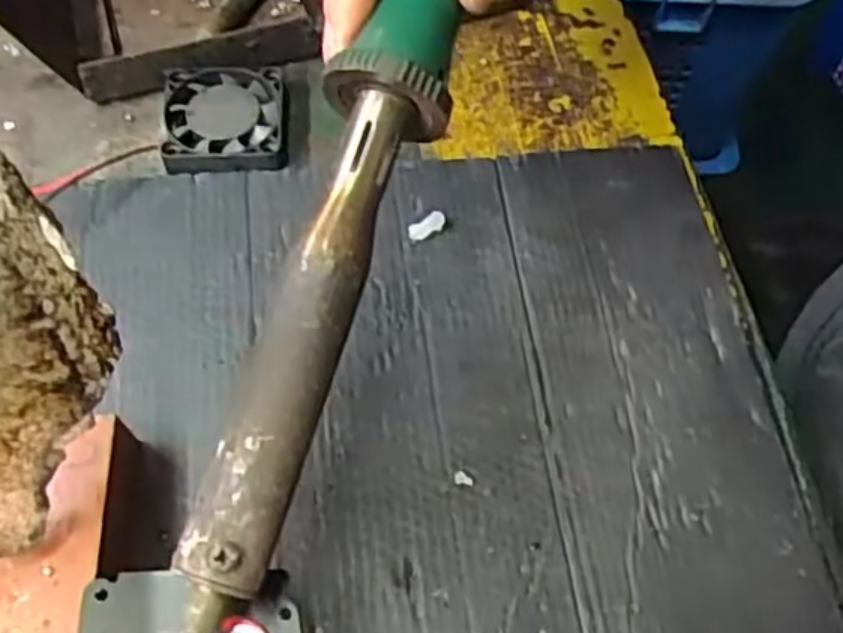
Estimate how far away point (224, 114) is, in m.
0.291
